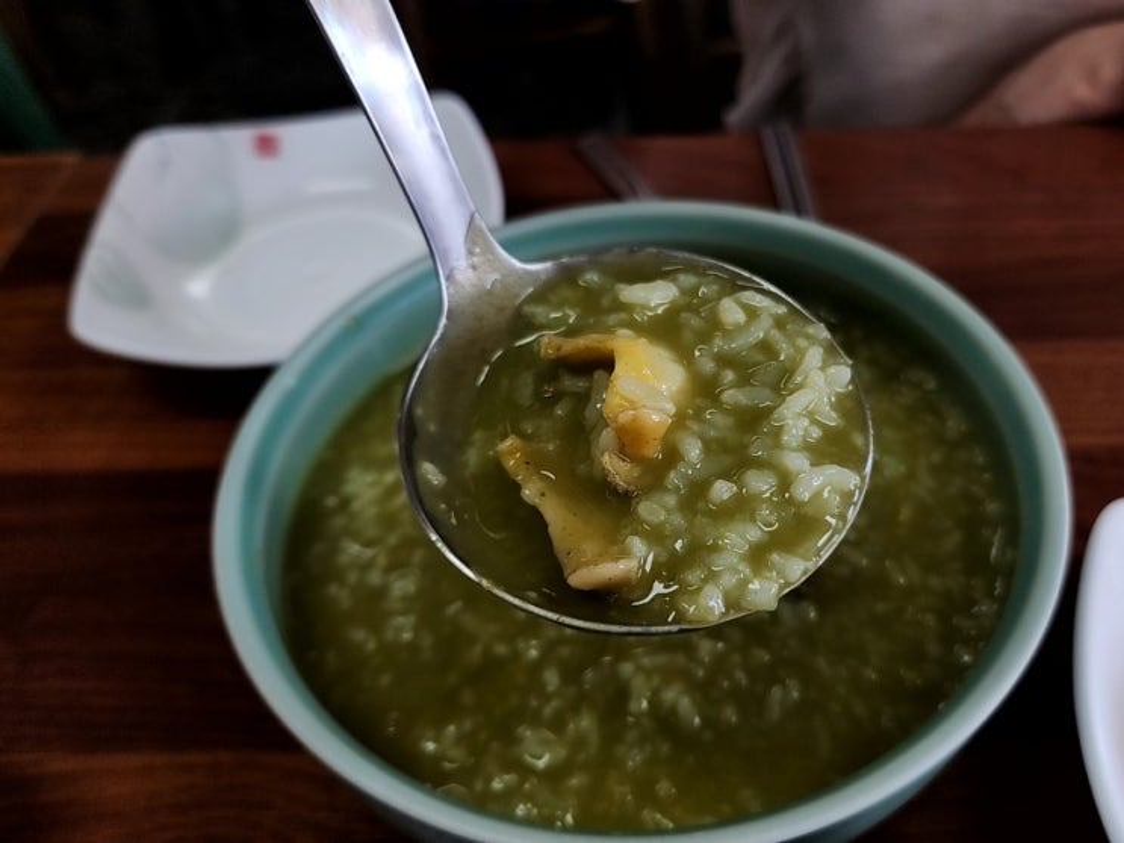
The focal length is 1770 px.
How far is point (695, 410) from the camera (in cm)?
35.3
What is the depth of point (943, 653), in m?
0.345
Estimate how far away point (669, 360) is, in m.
0.357
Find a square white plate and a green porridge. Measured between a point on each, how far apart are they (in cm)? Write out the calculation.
Square white plate: at (253, 235), depth: about 54.0 cm
Green porridge: at (676, 689), depth: about 34.9 cm
Offset in the image plane: about 16.0 cm
Depth offset = 54.0 - 34.9 = 19.1 cm
Total distance = sqrt(offset in the image plane^2 + depth offset^2) = sqrt(16.0^2 + 19.1^2) = 24.9 cm
